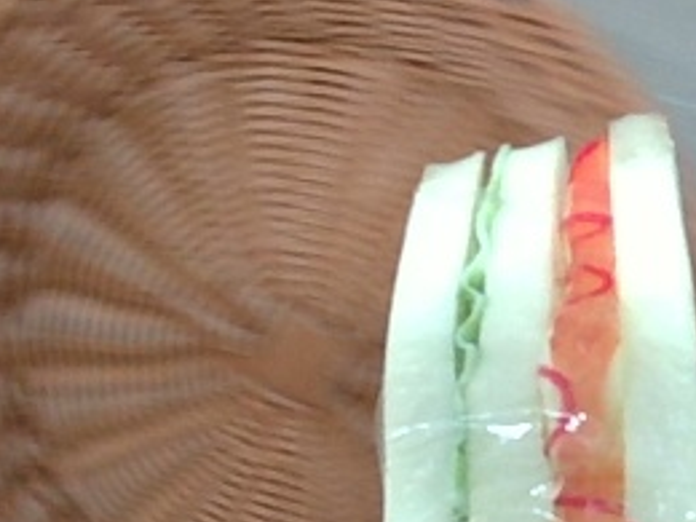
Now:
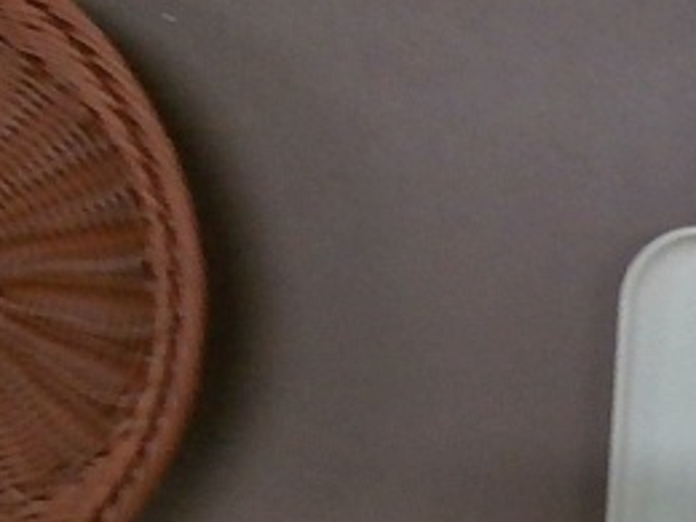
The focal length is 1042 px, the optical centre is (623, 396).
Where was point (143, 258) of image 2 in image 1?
hidden
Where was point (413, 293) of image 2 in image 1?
out of view
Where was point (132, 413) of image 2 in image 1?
out of view
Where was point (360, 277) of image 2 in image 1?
out of view
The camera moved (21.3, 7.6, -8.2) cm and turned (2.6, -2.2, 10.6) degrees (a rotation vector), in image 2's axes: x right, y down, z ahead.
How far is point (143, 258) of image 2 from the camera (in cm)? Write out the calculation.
In image 1: hidden, so can't triangulate
Depth by eye ~ 44.9 cm
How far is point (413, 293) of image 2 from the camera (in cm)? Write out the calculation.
In image 1: out of view, so can't triangulate
Depth by eye ~ 46.1 cm
